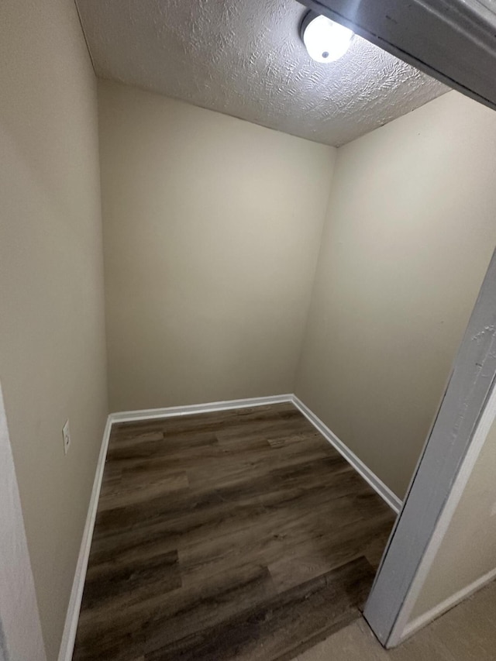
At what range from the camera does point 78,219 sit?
1.11 m

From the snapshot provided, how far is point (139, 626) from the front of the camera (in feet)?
3.34

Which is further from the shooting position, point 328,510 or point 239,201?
point 239,201

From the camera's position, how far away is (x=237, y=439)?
2.12 metres

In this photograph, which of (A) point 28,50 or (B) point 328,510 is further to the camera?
(B) point 328,510

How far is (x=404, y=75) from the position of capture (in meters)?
1.24

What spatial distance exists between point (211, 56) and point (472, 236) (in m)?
1.57

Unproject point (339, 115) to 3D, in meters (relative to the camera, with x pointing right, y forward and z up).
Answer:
(0.58, 1.62, 1.38)

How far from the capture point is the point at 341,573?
4.17 ft

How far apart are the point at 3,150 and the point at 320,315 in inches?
84.9

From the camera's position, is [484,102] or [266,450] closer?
[484,102]

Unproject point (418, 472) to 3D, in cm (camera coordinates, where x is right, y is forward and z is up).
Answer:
(61, 91, -51)

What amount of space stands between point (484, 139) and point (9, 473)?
82.7 inches

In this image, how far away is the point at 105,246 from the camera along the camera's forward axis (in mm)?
1727

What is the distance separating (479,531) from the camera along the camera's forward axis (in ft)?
3.43

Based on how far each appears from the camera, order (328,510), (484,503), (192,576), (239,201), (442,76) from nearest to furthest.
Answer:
1. (442,76)
2. (484,503)
3. (192,576)
4. (328,510)
5. (239,201)

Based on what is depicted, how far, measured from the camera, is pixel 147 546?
1297mm

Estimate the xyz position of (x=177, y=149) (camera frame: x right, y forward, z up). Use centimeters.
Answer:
(-48, 169, 121)

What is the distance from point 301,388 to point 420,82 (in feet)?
7.59

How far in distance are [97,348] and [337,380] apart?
1.81 meters

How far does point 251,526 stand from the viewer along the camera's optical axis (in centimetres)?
145

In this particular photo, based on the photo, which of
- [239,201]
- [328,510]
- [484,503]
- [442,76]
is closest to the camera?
[442,76]

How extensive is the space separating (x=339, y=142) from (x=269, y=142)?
1.88 ft
